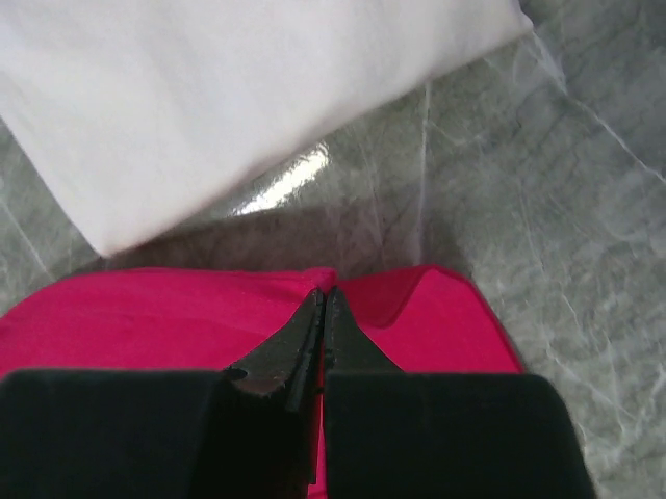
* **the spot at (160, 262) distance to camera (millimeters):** 263
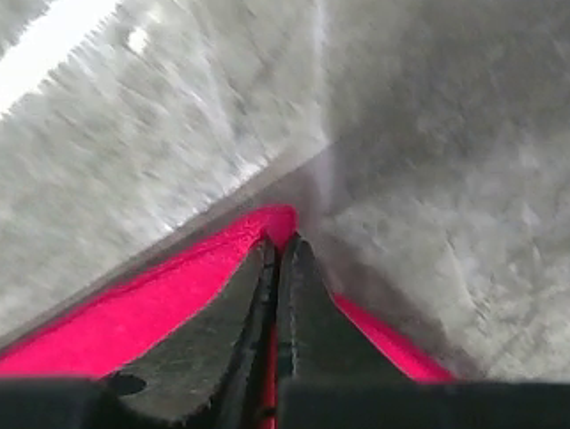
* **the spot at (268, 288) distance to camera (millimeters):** 115
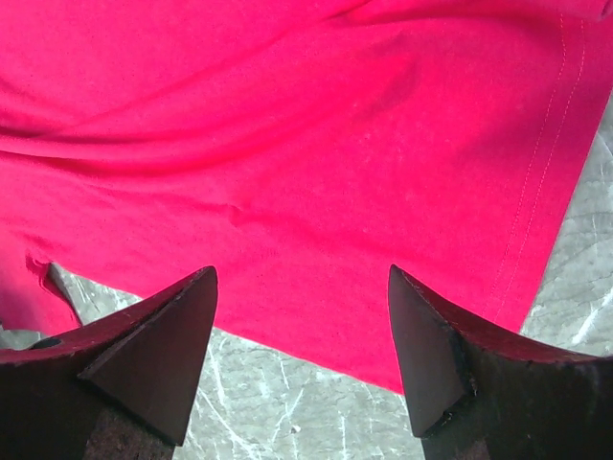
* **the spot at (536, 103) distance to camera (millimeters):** 172
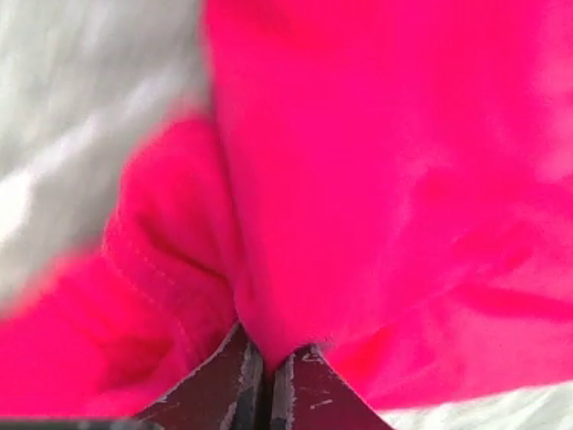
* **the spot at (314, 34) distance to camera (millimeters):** 222
